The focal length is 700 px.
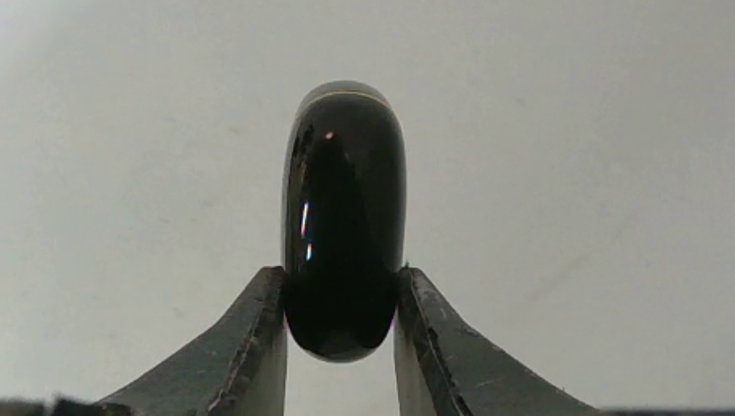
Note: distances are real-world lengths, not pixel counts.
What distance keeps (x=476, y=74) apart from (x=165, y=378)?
0.241 metres

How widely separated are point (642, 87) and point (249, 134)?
0.597 ft

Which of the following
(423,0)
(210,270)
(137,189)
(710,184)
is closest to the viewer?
(710,184)

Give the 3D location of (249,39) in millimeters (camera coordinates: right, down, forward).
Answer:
(-61, -86, 351)

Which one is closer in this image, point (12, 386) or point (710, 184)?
point (710, 184)

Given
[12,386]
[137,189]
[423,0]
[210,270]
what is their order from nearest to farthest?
[423,0]
[210,270]
[137,189]
[12,386]

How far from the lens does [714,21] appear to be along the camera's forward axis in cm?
26.7

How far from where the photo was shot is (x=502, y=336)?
0.945 ft

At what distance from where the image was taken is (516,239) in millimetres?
289

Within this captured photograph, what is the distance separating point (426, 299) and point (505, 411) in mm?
48

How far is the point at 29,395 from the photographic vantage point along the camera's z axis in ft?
1.272

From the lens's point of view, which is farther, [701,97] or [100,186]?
[100,186]

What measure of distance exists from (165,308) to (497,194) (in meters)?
0.180

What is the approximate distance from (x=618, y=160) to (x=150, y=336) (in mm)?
243

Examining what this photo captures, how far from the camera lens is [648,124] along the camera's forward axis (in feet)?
0.896

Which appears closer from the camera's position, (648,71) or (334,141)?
(334,141)

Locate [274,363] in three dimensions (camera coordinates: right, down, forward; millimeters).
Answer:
(-14, 24, 107)

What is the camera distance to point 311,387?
319mm

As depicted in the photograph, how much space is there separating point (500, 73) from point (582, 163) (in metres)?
0.052

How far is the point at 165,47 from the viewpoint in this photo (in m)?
0.371

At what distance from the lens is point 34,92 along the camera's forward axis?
408 mm

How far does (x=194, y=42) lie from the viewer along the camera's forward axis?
36.4cm

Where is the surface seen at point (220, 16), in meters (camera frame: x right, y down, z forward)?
(-0.077, -0.100, 0.359)
